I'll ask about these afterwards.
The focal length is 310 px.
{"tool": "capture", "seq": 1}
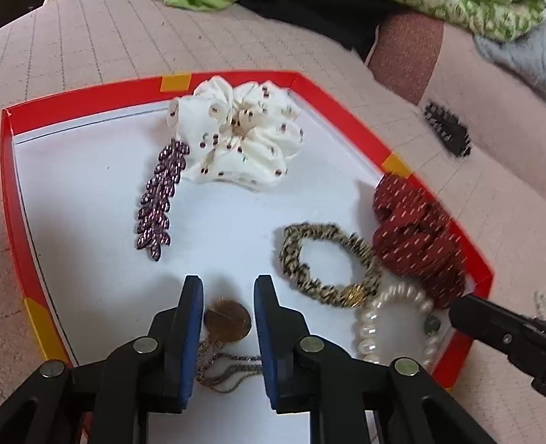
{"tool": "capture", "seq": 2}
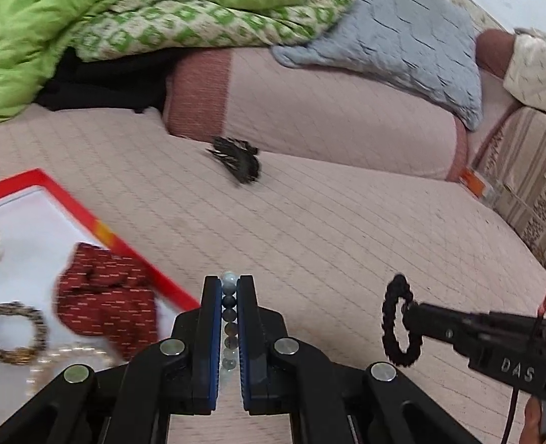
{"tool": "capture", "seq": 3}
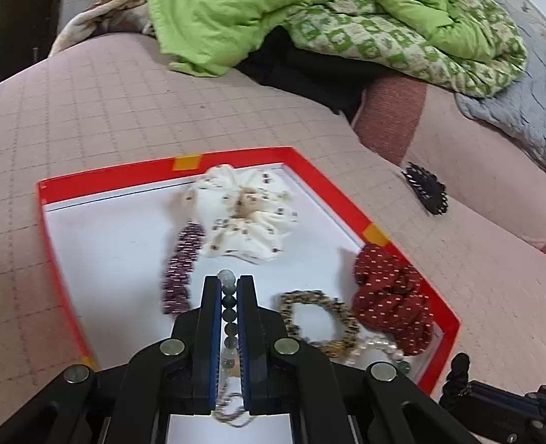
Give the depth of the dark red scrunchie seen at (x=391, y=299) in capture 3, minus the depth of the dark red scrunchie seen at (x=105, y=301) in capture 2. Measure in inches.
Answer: 1.9 inches.
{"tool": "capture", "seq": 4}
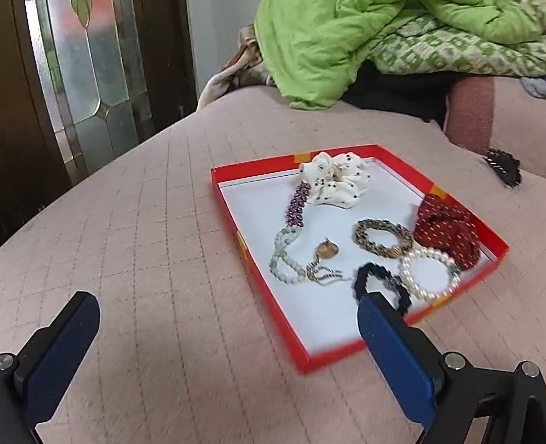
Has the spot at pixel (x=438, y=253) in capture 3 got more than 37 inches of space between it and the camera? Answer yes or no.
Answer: No.
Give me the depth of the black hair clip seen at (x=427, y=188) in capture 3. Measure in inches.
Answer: Around 18.4 inches.
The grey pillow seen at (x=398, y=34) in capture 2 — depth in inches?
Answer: Around 22.7 inches.
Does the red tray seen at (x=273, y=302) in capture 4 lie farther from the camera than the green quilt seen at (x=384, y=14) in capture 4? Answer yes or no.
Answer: No.
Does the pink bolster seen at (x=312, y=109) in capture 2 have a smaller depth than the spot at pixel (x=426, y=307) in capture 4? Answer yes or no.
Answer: No.
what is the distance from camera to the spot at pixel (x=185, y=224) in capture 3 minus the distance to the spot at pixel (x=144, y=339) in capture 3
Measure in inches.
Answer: Around 2.8 inches.
